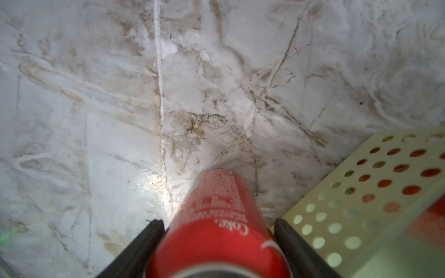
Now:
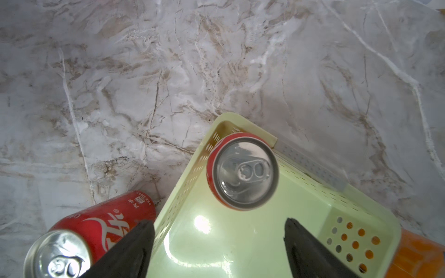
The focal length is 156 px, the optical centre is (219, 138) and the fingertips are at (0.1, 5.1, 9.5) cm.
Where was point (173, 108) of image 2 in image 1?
[312, 66]
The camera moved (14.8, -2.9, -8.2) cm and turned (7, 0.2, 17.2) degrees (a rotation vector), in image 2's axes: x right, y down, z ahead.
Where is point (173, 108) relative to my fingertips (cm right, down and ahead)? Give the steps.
In image 1: (312, 66)
Lens distortion: small
Corrected for the turn = (312, 66) rotated by (-7, -0.2, -17.2) degrees = (285, 66)
Disparity in x = 285 − 173 = 112 px
Pixels from centre = 285 − 219 = 66 px
Depth = (focal length × move right − pixels from centre × move ahead) ÷ disparity = (156 × 14.8 − 66 × (-8.2)) ÷ 112 = (2308.8 − (-541.2)) ÷ 112 = 2850 ÷ 112 = 25.4 cm
Right of the camera ≈ -7.5 cm
Down from the camera ≈ -4.5 cm
From the fingertips = (right, down, depth) − fingertips = (-7.5, -4.5, 25.4) − (0.1, 5.1, 9.5) = (-7.6, -9.6, 15.9) cm
Between the fingers? no
